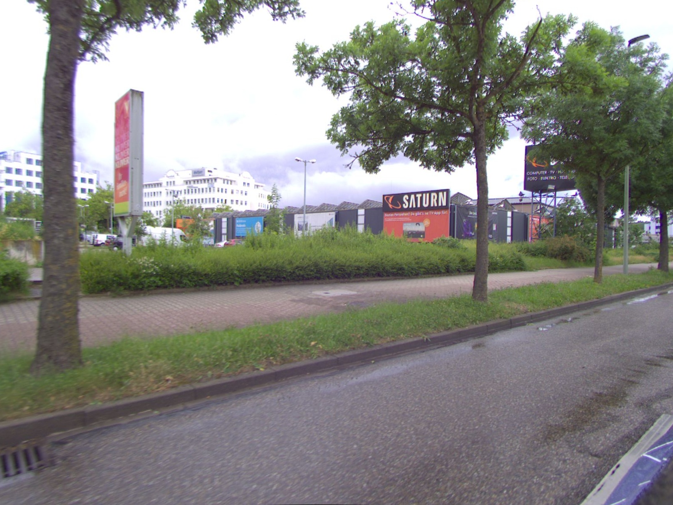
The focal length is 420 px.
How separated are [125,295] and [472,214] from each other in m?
34.4

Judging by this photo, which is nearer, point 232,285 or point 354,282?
point 232,285

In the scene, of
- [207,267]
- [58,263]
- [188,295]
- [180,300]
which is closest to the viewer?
[58,263]

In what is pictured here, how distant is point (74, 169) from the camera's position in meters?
4.15

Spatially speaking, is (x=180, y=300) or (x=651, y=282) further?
(x=651, y=282)

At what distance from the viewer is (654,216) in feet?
107

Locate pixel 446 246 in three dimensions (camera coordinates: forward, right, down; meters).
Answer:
(20.89, 5.40, -0.30)

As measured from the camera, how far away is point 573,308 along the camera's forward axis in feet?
36.7

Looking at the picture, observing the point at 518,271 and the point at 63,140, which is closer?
the point at 63,140

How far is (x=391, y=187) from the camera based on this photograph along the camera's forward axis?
142 feet

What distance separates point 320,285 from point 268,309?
4298 millimetres

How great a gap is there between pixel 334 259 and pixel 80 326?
9023 mm

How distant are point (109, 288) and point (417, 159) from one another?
30.3ft

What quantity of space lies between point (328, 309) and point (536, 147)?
1233 cm

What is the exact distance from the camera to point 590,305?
38.9 ft

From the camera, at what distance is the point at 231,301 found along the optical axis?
9387 mm

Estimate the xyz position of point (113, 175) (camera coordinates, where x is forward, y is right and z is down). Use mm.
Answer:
(11051, -6026, -2006)

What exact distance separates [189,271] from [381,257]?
7628 mm

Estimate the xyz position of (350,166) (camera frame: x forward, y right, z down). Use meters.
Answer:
(11.99, 0.40, -2.39)

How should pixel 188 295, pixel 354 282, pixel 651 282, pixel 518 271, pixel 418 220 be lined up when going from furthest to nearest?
1. pixel 418 220
2. pixel 518 271
3. pixel 651 282
4. pixel 354 282
5. pixel 188 295

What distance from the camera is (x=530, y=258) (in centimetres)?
2543

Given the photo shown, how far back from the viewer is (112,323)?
6912 millimetres

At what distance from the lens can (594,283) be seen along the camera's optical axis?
14836 mm
